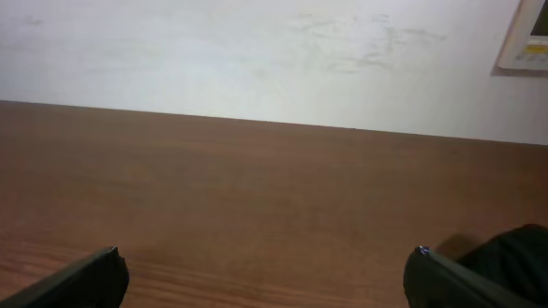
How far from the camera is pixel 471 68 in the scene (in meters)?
0.545

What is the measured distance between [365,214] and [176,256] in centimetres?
23.2

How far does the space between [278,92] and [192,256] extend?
0.377 metres

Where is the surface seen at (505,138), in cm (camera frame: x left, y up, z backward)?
(-44.9, 3.1, -59.9)

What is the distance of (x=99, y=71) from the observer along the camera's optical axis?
0.612 meters

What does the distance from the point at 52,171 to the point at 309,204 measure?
1.229 feet

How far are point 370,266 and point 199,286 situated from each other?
0.564 ft

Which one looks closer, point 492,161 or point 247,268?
point 247,268

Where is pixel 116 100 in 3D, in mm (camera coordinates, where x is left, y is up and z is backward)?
(339, 115, -640)

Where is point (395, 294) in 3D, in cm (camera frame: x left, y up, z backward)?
(-11.4, -13.2, -28.9)

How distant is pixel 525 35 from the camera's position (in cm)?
50.9

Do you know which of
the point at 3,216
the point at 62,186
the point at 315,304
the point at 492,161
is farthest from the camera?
the point at 492,161

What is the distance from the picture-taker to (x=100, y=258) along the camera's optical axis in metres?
0.082

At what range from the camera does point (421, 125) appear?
0.604m

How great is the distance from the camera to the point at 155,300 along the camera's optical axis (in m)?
0.268

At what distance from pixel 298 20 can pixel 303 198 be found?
319 millimetres

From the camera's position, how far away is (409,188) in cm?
44.5

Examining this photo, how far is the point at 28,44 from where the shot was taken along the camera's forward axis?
0.599 m

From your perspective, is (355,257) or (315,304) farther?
(355,257)

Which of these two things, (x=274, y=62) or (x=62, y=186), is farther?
(x=274, y=62)

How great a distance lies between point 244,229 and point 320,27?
14.87 inches

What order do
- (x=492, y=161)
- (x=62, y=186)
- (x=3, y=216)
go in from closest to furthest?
(x=3, y=216), (x=62, y=186), (x=492, y=161)

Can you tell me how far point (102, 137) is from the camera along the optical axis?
1.754 ft
